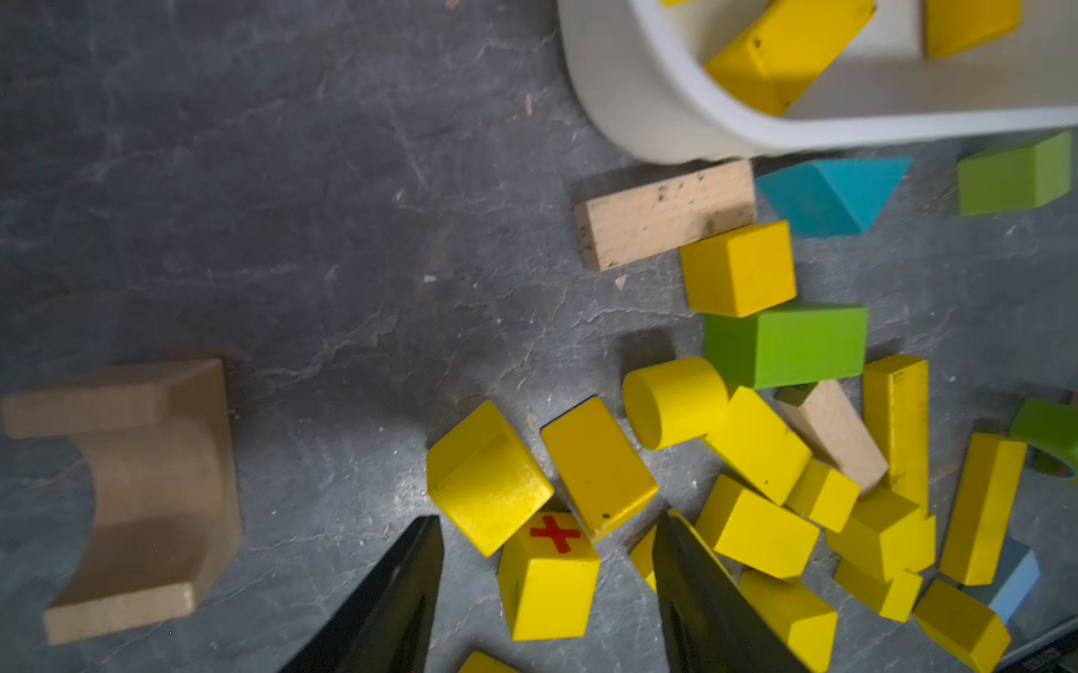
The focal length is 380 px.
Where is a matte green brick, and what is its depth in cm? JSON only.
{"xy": [799, 342], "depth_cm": 15.0}
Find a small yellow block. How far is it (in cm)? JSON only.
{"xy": [548, 568], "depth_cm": 12.9}
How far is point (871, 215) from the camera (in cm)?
15.4
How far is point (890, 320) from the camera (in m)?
0.207
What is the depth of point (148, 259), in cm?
10.9
